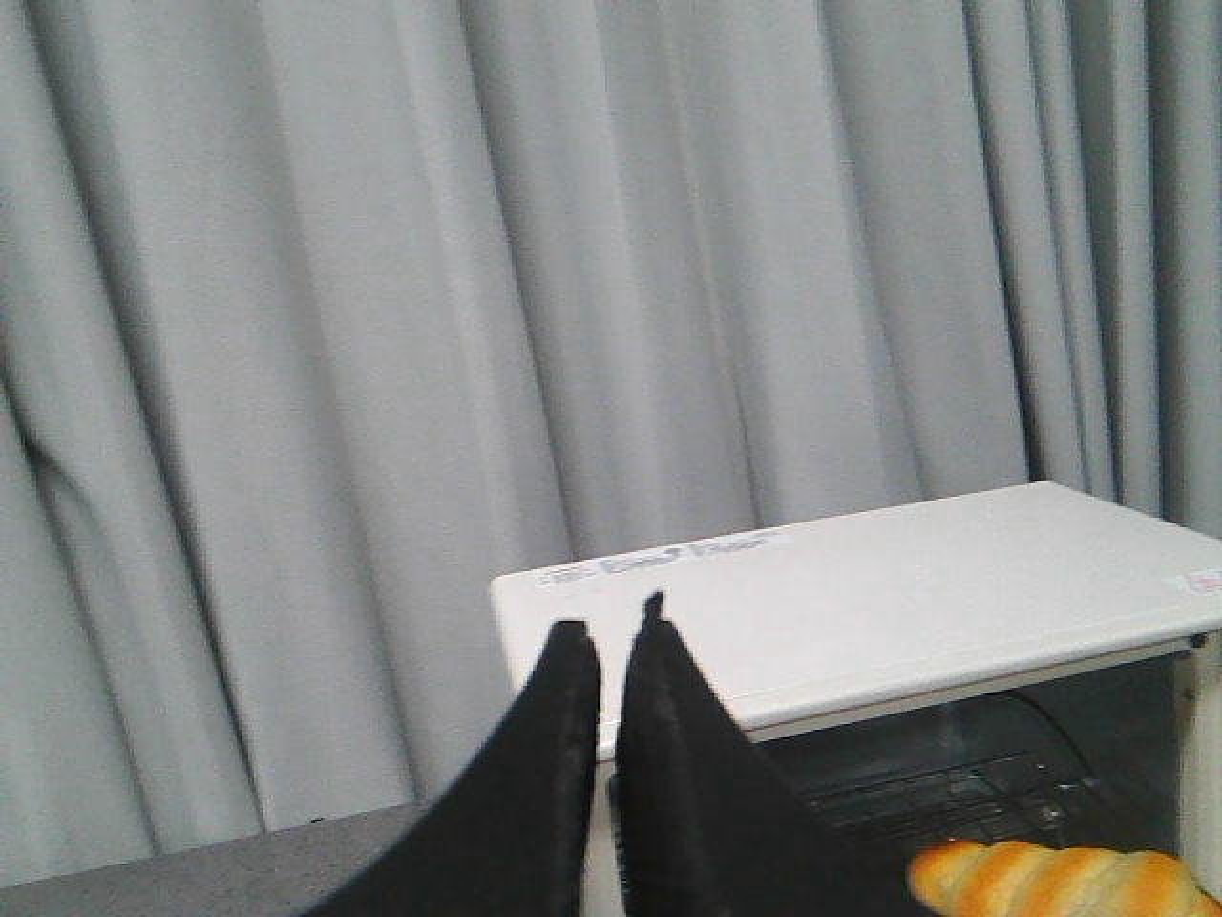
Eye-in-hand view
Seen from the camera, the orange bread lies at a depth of 39 centimeters.
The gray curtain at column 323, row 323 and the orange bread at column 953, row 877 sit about 49 centimeters from each other.
